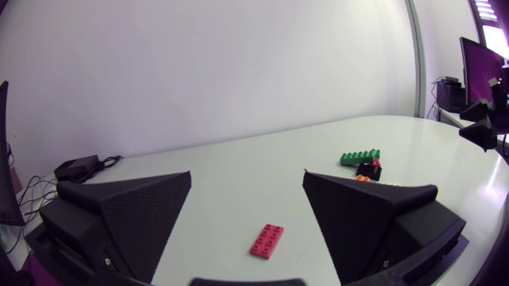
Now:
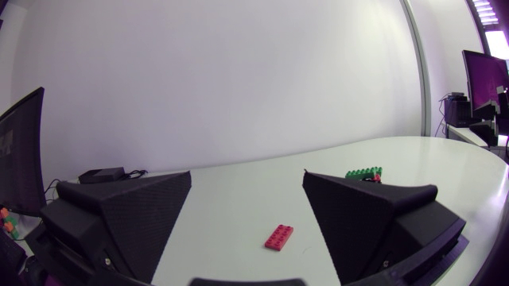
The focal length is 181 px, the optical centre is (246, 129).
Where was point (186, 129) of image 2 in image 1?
[160, 107]
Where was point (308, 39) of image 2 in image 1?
[297, 7]
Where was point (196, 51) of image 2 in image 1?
[169, 21]
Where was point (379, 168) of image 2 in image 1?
[377, 151]
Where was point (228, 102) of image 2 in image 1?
[206, 75]
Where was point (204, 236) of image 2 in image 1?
[179, 239]
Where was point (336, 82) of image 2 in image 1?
[326, 54]
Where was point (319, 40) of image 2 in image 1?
[308, 10]
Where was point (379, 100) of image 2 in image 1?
[371, 77]
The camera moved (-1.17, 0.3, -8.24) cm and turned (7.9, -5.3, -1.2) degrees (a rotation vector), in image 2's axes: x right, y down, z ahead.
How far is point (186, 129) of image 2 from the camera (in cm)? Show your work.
Same point in image 1: (160, 107)
Lens distortion: too large to triangulate
Depth ≈ 77.3 cm
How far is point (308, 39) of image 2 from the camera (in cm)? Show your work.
Same point in image 1: (297, 7)
Lens distortion: too large to triangulate
Depth ≈ 76.2 cm
